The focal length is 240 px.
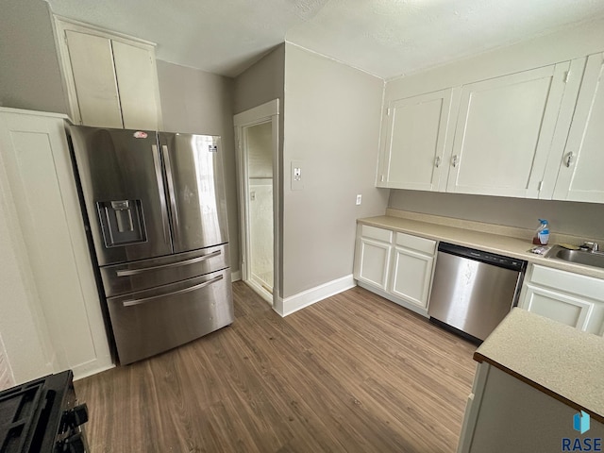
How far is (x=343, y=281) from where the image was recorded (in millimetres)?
2977

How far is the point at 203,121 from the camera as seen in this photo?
2.66m

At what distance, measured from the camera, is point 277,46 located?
2.04 m

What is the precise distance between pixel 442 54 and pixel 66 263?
11.0 feet

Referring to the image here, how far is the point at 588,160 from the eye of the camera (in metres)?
1.70

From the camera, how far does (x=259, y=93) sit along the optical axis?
93.1 inches

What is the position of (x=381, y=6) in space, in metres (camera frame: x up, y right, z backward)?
(1.41, 0.51, -1.51)

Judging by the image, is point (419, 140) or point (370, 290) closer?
point (419, 140)

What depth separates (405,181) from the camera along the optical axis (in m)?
2.71

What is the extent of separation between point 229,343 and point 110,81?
7.85 feet

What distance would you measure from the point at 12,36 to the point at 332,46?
2.14m

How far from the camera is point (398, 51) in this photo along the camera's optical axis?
82.4 inches

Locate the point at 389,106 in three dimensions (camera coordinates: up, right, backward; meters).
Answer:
(1.40, 1.02, -2.75)

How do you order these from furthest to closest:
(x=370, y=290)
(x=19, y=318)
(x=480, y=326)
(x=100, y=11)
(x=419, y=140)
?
(x=370, y=290) → (x=419, y=140) → (x=480, y=326) → (x=100, y=11) → (x=19, y=318)

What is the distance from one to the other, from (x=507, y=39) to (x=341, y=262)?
2.45 meters

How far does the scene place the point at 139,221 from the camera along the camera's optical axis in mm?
1692

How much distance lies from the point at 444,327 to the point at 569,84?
2.16 metres

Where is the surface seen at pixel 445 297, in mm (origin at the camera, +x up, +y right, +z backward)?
(-662, 1337, -2195)

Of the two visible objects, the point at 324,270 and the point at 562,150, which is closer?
the point at 562,150

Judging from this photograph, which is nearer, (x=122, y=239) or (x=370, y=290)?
(x=122, y=239)

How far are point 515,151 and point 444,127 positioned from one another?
0.62 metres

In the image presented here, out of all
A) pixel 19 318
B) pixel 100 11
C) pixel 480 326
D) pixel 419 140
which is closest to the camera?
pixel 19 318

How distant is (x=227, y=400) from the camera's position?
1568 millimetres
